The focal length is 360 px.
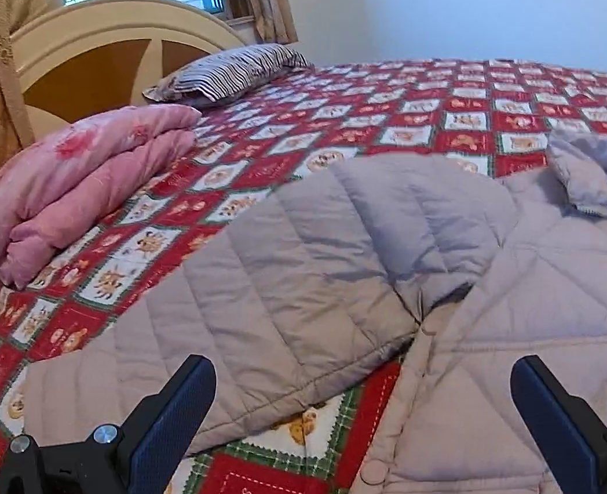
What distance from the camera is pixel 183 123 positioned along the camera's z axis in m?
0.720

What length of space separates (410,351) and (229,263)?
0.473ft

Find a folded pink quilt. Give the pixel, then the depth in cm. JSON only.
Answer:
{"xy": [80, 180], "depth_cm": 55.6}

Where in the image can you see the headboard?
(86, 47)

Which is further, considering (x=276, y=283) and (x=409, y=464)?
(x=276, y=283)

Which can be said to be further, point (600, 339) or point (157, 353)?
point (157, 353)

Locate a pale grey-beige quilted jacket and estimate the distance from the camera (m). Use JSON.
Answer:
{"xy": [590, 319], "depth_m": 0.162}

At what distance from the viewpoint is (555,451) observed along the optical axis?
63 mm

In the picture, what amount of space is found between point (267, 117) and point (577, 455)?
33.29 inches

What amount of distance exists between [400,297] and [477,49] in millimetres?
1993

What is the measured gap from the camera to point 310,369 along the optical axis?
0.700 feet

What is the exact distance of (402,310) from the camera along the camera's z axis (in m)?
0.237

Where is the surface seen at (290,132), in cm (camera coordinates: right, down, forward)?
(-2.9, -22.0, 66.7)

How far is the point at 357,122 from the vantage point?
636mm

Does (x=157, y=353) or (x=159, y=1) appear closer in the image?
(x=157, y=353)

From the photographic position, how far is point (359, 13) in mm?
1744

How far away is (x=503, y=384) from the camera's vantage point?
158 mm

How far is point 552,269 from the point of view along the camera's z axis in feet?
0.663

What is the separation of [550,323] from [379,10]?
2.086 meters

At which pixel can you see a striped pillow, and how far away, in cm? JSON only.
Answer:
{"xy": [231, 73], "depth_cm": 106.9}

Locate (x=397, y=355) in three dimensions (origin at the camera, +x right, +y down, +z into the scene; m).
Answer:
(0.062, 0.073, 0.228)
